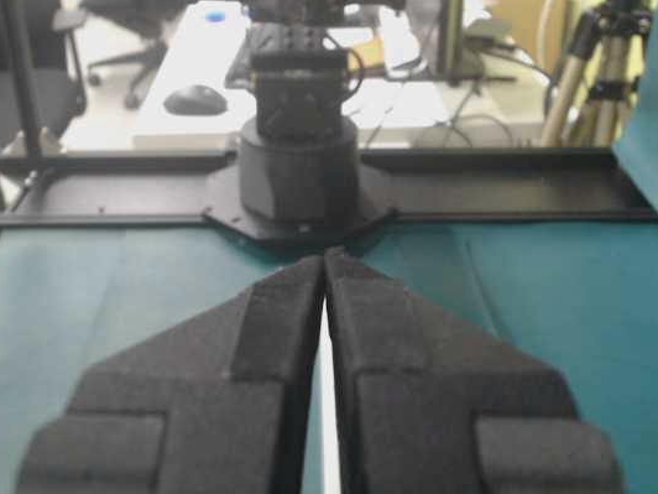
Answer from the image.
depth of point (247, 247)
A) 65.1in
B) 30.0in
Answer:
B
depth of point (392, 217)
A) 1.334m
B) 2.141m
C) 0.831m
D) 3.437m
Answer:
C
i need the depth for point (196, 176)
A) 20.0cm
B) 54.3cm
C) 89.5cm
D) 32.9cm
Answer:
C
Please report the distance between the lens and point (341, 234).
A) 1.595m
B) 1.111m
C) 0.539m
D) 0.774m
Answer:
D
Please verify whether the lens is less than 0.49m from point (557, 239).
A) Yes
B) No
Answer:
B
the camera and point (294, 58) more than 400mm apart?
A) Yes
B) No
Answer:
A
